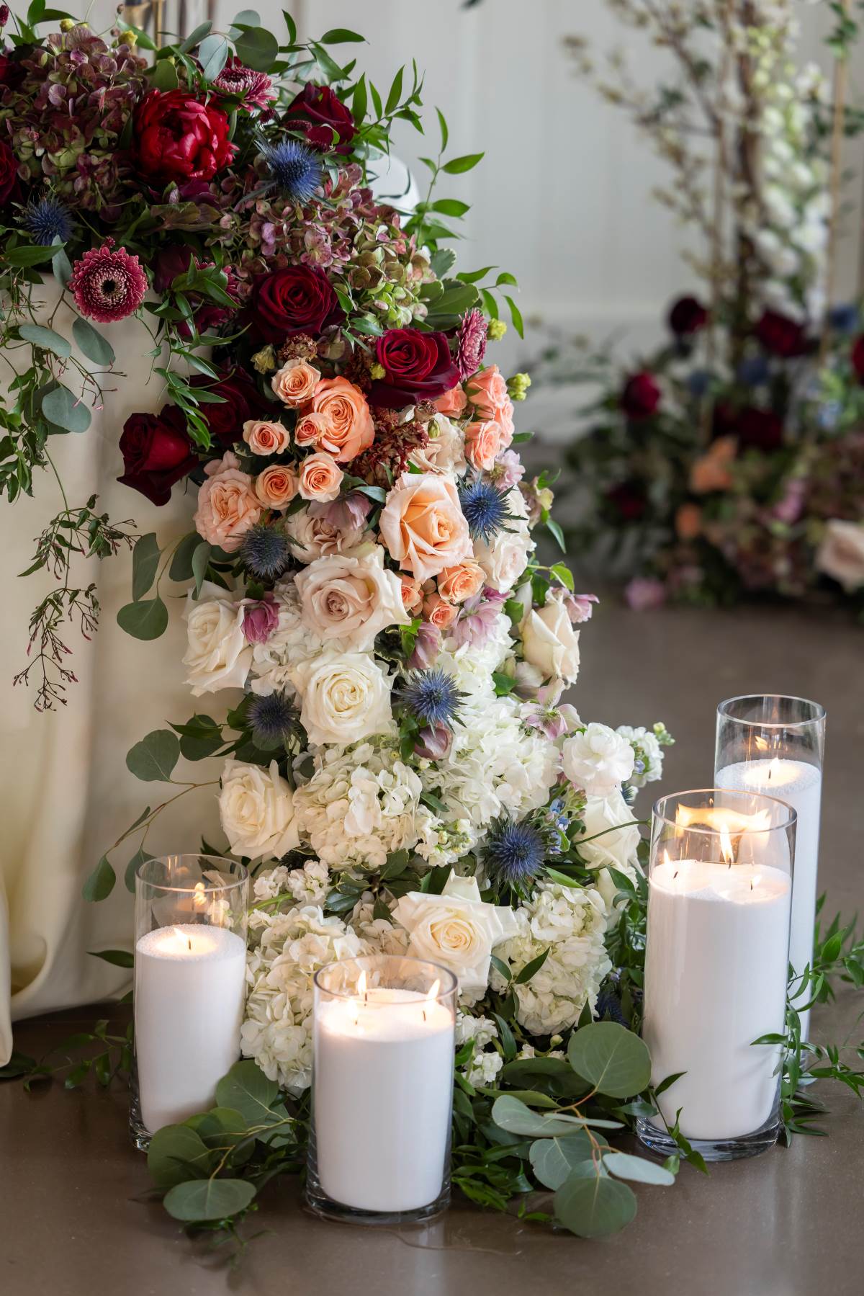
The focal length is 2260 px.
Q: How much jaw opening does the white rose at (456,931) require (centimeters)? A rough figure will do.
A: 8 centimeters.
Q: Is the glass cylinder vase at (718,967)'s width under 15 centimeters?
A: Yes.
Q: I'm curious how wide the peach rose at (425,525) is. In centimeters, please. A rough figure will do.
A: 8 centimeters.
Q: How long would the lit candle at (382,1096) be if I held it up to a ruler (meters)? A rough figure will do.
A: 0.17 meters.
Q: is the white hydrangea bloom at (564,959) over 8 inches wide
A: No.
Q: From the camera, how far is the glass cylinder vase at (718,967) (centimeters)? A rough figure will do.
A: 161 centimeters.
